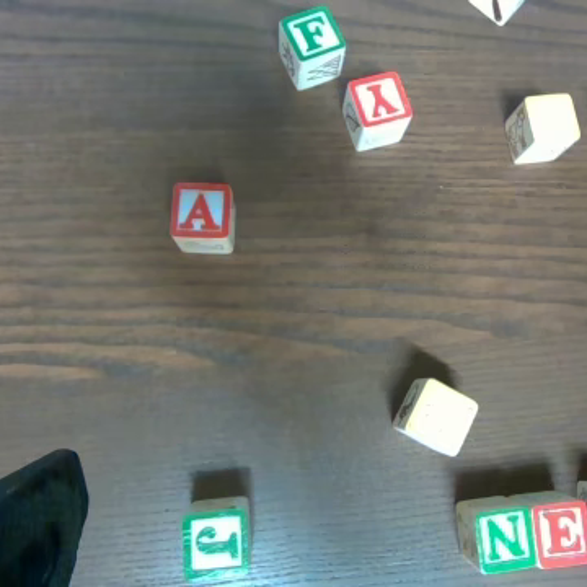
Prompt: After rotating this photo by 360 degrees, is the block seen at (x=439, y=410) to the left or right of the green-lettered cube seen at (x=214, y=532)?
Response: right

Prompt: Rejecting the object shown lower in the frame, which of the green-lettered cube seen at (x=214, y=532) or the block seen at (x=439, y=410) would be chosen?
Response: the block

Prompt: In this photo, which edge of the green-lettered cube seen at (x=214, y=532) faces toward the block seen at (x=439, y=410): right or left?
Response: right

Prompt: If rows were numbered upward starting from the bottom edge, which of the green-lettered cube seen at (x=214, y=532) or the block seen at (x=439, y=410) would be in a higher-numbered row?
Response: the block

